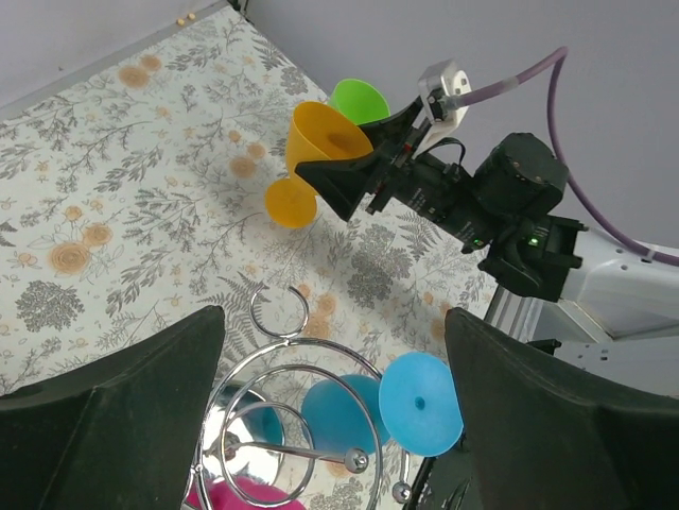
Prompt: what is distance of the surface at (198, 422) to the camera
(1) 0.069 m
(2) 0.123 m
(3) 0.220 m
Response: 2

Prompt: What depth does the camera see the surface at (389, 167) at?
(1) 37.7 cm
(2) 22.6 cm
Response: 1

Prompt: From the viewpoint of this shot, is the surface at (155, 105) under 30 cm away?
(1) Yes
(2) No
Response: 2

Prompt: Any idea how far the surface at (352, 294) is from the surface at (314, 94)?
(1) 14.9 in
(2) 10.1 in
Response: 1

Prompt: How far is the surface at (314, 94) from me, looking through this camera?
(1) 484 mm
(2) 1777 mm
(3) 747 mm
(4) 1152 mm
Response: 3

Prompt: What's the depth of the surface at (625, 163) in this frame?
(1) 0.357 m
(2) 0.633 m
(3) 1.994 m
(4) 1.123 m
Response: 2

